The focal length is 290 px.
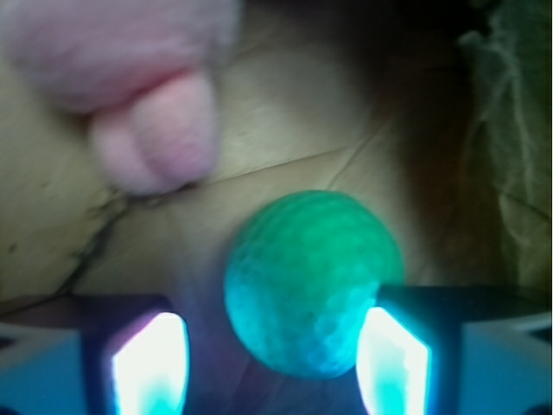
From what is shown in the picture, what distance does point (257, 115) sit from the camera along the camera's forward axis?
0.078m

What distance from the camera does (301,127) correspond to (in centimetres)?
8.1

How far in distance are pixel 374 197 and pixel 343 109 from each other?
2.8cm

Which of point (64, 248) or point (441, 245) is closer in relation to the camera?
point (64, 248)

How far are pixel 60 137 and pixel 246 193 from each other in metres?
0.048

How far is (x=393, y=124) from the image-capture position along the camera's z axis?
0.087m

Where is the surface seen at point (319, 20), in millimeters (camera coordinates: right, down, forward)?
(16, -55, 79)

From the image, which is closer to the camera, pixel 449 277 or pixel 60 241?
pixel 60 241

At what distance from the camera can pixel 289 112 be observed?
0.263 ft

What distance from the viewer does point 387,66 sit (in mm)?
85

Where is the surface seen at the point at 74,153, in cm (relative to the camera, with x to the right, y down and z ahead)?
(-4.6, -1.4, 6.7)

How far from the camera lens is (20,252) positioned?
6.4 centimetres

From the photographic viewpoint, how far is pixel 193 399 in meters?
0.077

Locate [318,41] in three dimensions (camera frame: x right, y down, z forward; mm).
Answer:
(16, -49, 80)

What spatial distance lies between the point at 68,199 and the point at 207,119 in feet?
0.145

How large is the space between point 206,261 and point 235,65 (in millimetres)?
53

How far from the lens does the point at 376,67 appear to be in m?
0.085

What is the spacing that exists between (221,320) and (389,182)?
2.56 inches

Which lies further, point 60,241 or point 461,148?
point 461,148

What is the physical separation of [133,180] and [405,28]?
0.092 meters

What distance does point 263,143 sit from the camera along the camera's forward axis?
3.10 inches
